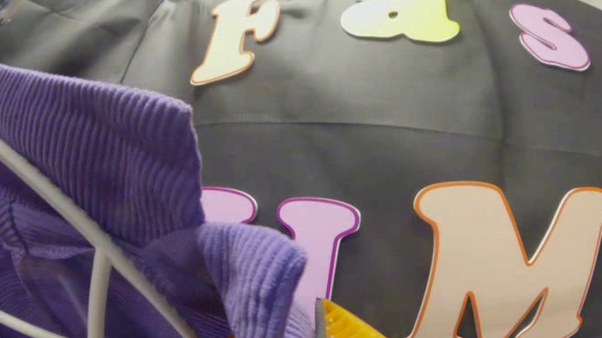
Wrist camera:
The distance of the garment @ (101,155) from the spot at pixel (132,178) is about 1.8 cm.
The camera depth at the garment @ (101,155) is 9.6 cm.
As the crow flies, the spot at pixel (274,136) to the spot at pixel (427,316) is 40.1 cm.
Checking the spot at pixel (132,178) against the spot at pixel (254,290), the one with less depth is the spot at pixel (254,290).
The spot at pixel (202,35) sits 64.5 cm from the camera.
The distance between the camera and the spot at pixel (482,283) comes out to 29.7 cm.
